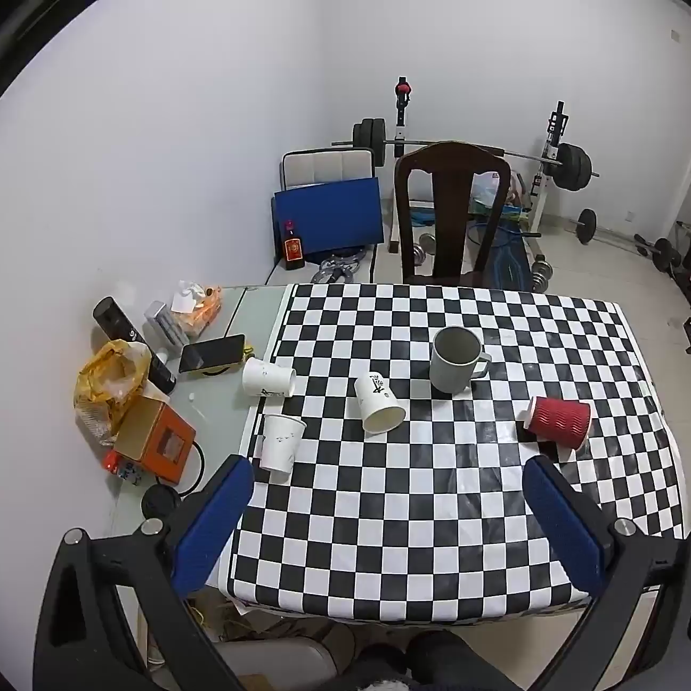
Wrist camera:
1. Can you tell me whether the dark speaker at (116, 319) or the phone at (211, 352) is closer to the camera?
The dark speaker is nearer the lens.
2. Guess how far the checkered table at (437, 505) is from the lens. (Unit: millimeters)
489mm, roughly.
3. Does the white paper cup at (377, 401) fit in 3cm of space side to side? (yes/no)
no
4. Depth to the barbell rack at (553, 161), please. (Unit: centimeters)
I'd estimate 161.9cm.
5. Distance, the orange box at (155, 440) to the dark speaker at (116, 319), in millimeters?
Roughly 225mm in a straight line.
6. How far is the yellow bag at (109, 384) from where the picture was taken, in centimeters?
Looks like 40.0cm.
